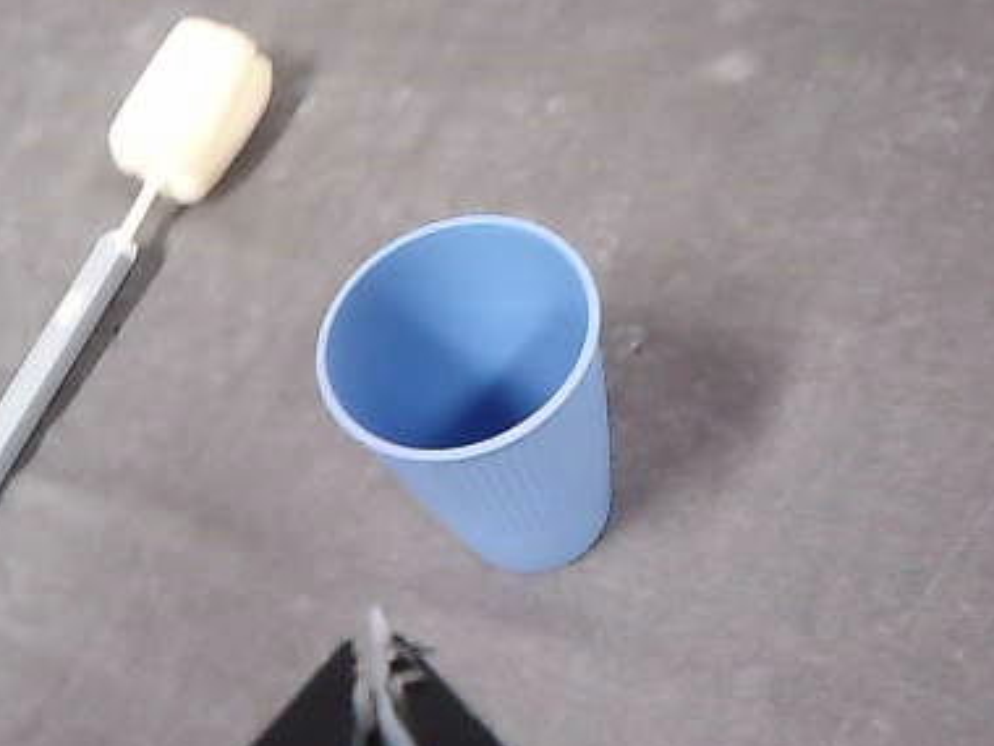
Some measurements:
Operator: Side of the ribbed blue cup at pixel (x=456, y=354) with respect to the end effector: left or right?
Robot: Right.
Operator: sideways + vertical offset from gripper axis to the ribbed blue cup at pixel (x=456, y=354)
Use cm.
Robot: Right 2.8 cm, down 4.4 cm.
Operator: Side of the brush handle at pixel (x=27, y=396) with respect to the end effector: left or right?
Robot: Left.
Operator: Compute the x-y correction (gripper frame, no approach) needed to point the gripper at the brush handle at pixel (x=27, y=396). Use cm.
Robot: Left 15.1 cm, down 9.4 cm.
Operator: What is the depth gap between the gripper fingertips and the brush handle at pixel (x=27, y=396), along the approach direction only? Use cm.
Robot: 37.0 cm.
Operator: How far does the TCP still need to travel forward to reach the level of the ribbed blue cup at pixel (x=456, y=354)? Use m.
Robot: 0.268 m.
